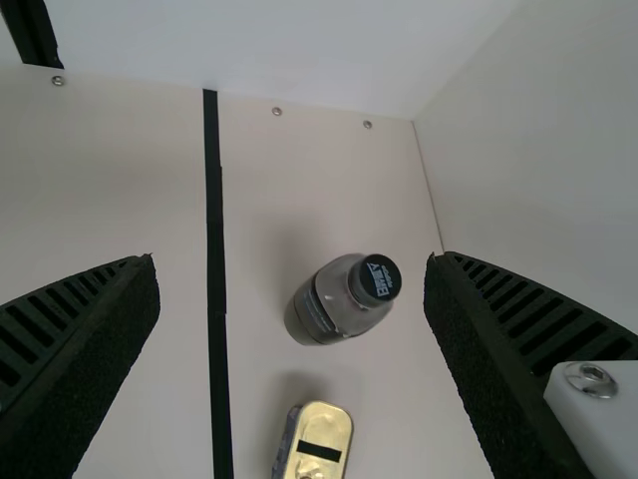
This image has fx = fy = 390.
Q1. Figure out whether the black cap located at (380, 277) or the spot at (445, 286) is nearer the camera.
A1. The spot at (445, 286) is nearer.

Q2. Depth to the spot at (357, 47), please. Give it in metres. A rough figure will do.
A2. Estimated at 0.48 metres.

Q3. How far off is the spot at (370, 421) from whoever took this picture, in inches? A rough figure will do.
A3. Its depth is about 17 inches.

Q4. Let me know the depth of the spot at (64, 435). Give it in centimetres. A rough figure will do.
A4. Estimated at 7 centimetres.

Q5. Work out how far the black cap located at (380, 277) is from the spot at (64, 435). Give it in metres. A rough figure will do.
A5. They're about 0.25 metres apart.

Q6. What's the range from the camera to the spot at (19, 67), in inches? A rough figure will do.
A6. It's about 17 inches away.

